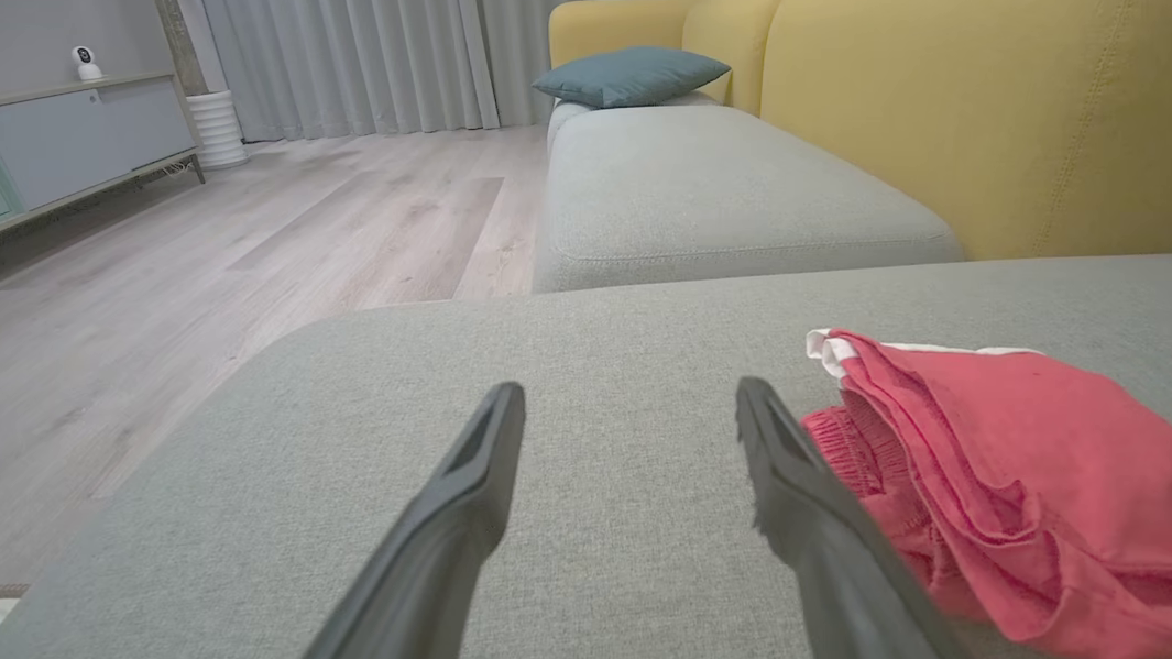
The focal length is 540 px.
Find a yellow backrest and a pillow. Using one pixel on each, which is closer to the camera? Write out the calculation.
Yellow backrest: at (1054, 77), depth ≈ 58.6 cm
Pillow: at (639, 75), depth ≈ 161.9 cm
Comparison: 58.6 < 161.9
Closer to the camera: yellow backrest
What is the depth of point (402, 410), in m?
0.34
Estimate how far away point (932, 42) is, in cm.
78.8
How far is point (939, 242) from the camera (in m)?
0.70
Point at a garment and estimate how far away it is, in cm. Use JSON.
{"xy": [1074, 537], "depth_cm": 16.7}
